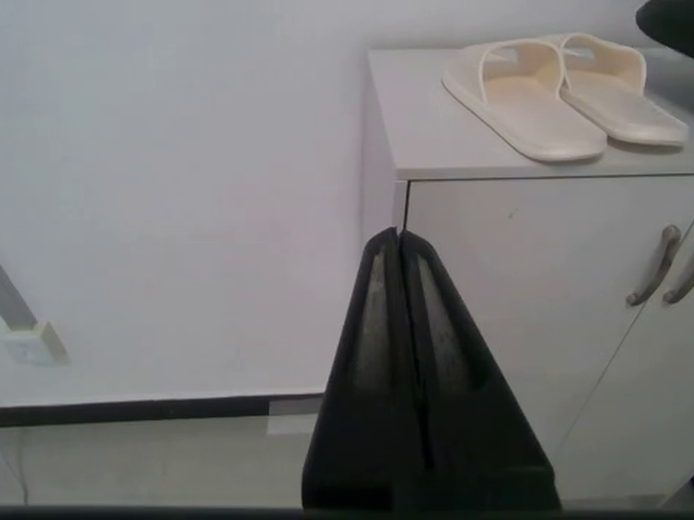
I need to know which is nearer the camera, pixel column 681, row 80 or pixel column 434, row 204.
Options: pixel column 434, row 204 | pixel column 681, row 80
pixel column 434, row 204
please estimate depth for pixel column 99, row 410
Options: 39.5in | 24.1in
39.5in
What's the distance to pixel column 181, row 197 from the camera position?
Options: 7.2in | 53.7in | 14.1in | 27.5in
27.5in
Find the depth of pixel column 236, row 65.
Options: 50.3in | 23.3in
23.3in
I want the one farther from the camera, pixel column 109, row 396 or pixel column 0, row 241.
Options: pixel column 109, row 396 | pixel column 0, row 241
pixel column 109, row 396
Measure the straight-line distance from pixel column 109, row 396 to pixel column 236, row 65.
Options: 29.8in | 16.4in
29.8in
